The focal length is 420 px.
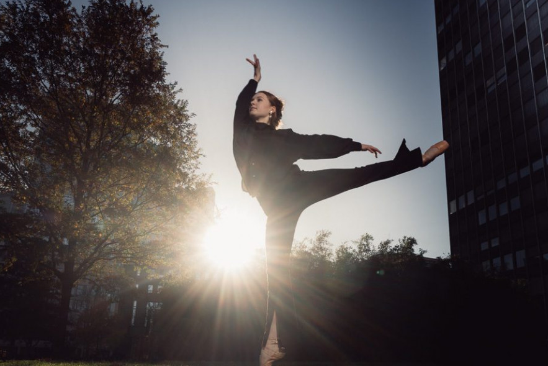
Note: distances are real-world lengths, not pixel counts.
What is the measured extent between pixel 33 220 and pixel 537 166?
51164mm

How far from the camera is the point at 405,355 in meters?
17.5

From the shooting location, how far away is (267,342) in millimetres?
4410

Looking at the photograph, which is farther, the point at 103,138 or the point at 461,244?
the point at 461,244

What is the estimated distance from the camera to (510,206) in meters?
50.1

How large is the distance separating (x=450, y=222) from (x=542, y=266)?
56.8 feet

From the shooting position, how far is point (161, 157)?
1473 cm

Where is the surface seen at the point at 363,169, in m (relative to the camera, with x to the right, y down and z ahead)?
(0.87, -0.12, 4.01)

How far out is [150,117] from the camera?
14642mm

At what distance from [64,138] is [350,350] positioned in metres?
13.5

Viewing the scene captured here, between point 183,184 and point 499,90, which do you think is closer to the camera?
point 183,184

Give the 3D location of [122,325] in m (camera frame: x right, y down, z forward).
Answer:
(-17.39, 16.57, 49.49)

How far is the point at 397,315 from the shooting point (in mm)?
18256

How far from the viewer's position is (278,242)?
14.0ft

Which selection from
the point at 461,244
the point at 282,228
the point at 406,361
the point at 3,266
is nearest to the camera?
the point at 282,228

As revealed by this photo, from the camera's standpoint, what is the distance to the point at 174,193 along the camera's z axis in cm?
1476

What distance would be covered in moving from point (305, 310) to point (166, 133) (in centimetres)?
943

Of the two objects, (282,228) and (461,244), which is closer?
(282,228)

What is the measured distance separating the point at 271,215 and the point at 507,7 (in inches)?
2614

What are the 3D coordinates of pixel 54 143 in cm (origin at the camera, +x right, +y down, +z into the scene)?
(-686, -121, 1384)

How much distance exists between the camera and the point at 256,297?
830 inches

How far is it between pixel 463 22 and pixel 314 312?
2527 inches

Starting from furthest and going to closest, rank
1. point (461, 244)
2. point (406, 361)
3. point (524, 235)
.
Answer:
point (461, 244), point (524, 235), point (406, 361)
